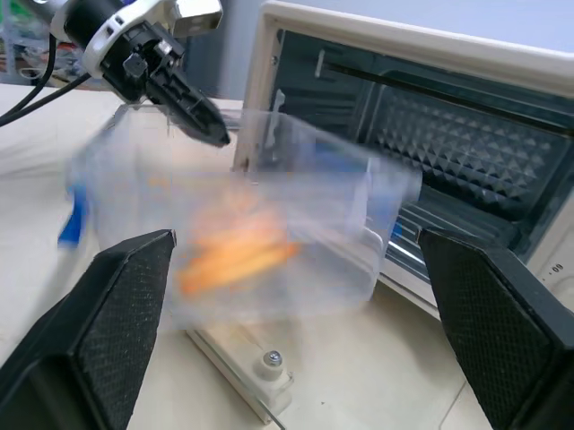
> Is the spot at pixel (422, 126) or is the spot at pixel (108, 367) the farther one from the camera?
The spot at pixel (422, 126).
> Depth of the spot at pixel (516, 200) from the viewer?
35.9 centimeters.
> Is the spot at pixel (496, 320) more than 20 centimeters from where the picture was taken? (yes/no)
No.
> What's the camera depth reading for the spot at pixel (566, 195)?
20.1 centimeters.
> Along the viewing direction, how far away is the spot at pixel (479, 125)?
36.6 centimeters.
